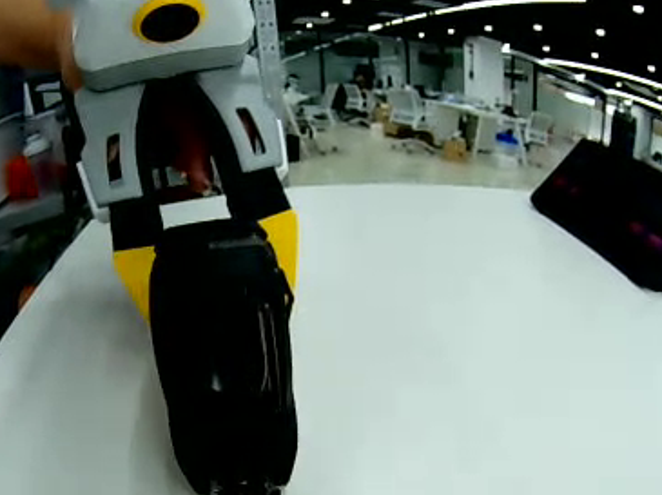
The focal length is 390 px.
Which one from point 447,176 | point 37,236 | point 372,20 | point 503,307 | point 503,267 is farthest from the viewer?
point 372,20

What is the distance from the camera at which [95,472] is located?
118 millimetres

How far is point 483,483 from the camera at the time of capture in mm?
128

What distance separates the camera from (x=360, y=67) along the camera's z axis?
5389mm

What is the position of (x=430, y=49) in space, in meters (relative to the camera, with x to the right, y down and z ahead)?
(1.655, -3.103, 5.299)

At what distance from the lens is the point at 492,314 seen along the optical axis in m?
0.24

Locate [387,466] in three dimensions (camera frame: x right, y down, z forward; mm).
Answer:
(26, 86, 136)

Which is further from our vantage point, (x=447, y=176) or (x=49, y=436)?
(x=447, y=176)

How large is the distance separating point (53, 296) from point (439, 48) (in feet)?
20.58

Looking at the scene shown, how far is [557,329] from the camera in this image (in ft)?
0.75

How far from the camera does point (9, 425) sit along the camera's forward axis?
0.430 feet

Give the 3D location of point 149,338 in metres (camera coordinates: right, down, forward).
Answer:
(-0.108, 0.053, 0.207)

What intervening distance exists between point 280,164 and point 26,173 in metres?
1.11

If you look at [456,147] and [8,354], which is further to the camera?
[456,147]

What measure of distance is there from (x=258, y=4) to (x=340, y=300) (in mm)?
802

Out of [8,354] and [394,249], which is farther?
[394,249]

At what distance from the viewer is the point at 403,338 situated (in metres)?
0.21

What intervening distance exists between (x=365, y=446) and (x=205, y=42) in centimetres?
18.3

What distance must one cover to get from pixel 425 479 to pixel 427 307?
126 mm

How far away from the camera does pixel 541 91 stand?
188.99 inches

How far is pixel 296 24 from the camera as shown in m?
5.05

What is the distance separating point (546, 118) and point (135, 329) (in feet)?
19.34

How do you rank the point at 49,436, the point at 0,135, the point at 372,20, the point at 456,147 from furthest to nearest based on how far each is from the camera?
the point at 372,20 > the point at 456,147 > the point at 0,135 > the point at 49,436
